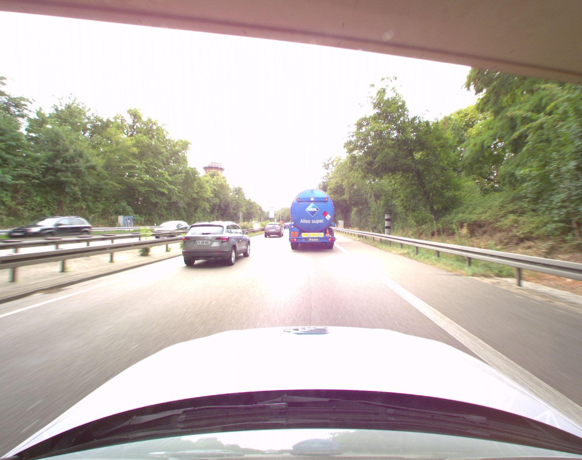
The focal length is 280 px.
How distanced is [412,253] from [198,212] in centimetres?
6047

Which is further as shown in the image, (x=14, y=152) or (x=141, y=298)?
(x=14, y=152)

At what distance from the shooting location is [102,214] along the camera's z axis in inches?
1434

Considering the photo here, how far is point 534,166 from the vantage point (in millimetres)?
10085

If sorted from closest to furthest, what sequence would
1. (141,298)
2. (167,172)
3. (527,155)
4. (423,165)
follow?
(141,298) → (527,155) → (423,165) → (167,172)

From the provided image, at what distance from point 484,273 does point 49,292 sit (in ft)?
36.6

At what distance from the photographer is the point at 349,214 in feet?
170

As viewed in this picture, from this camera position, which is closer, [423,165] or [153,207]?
[423,165]

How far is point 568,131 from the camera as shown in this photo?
837 cm

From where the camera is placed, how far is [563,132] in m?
8.64

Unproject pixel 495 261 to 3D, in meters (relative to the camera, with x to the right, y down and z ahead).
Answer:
(5.34, 0.80, 7.00)

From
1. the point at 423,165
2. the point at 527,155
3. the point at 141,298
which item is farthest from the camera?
the point at 423,165

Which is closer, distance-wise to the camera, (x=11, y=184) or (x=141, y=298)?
(x=141, y=298)

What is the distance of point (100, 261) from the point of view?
413 inches

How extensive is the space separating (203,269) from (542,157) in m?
13.3

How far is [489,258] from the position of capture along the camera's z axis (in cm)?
724

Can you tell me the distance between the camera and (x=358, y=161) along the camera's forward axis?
18.9 meters

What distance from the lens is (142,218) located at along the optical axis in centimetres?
4221

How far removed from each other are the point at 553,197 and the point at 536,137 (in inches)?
95.7

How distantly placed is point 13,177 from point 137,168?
45.2 feet

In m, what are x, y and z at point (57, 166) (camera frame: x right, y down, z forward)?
(-21.62, -5.84, 26.34)

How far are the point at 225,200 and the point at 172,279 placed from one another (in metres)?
72.5

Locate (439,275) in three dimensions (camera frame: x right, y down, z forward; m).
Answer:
(4.19, 1.25, 7.67)
